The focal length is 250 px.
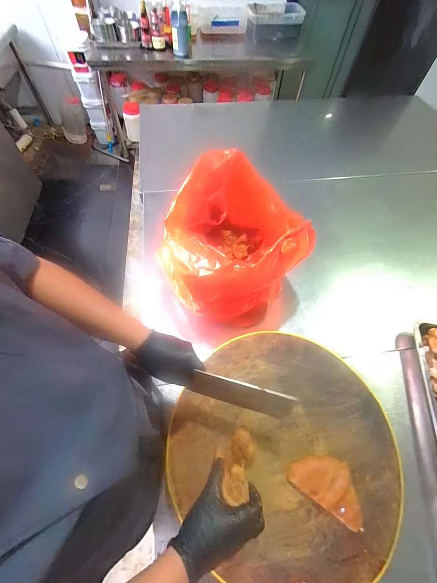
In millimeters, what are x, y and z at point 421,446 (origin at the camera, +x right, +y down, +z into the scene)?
(491, 375, 600)

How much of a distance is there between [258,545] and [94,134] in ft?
9.65

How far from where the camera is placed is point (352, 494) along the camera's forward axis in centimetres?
46.8

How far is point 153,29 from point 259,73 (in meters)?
0.85

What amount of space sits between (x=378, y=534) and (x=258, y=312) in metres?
0.50

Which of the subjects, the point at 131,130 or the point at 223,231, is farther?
the point at 131,130

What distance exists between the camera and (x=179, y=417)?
21.20 inches

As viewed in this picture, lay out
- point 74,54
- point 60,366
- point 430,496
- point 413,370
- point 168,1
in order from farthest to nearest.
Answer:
1. point 74,54
2. point 168,1
3. point 413,370
4. point 430,496
5. point 60,366

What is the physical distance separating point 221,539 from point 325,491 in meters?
0.22

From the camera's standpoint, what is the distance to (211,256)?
0.56 m

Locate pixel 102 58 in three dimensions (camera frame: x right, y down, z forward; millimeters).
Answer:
(-790, -1590, 1686)

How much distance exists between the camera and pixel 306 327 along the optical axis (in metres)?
0.76

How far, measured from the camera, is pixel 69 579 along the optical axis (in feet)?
0.93

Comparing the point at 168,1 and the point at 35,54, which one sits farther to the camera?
the point at 35,54

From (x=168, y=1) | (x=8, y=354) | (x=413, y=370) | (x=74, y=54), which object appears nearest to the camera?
(x=8, y=354)

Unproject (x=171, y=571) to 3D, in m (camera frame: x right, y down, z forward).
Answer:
(-0.059, 0.356, 0.315)

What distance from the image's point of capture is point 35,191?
2048 millimetres

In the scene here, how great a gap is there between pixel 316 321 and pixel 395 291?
0.29 meters

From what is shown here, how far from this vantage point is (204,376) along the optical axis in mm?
445

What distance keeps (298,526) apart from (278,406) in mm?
226

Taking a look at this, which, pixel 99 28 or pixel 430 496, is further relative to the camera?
pixel 99 28

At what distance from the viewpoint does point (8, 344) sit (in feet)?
0.76

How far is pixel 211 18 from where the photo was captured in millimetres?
1657
